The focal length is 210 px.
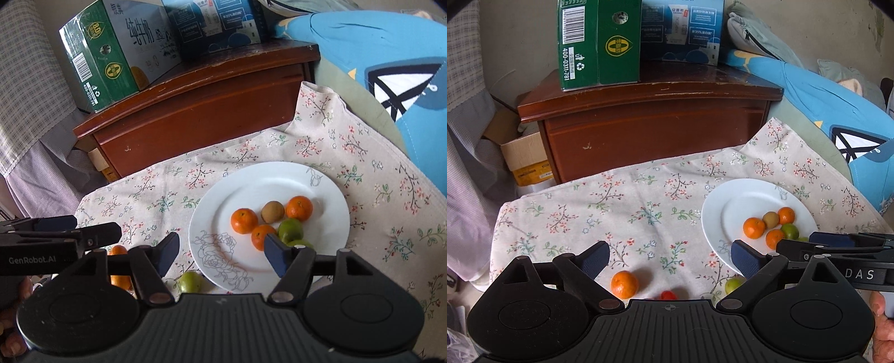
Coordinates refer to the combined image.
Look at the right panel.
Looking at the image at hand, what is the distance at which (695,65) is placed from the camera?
46.3 cm

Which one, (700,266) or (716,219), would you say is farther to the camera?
(716,219)

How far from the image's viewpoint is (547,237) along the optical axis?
0.896 ft

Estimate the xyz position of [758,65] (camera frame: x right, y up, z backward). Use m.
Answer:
(0.216, 0.315, -0.410)

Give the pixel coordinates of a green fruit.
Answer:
(732, 284)

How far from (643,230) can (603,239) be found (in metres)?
0.06

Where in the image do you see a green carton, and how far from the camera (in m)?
(597,42), 0.211 m

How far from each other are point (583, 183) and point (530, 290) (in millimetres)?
315

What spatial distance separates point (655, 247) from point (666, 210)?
2.77 inches

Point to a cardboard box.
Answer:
[525,159]

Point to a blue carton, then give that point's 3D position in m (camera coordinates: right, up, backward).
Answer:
[681,30], at (0.028, 0.422, -0.421)

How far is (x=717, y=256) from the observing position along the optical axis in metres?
0.28

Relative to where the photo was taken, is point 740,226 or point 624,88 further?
point 740,226

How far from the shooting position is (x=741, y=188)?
1.186ft

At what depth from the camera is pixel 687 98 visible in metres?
0.31

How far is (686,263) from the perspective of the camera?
26.5 cm

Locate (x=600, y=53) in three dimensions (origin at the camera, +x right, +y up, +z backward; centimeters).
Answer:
(-9.5, 18.8, -22.4)

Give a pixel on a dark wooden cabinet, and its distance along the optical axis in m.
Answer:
(653, 125), 0.345 m

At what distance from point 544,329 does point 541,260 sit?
0.26 meters

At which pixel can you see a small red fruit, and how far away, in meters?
[667,294], 0.218 meters

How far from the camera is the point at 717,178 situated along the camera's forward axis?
37.5cm

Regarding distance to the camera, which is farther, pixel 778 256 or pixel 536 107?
pixel 536 107

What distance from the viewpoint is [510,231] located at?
0.27 m
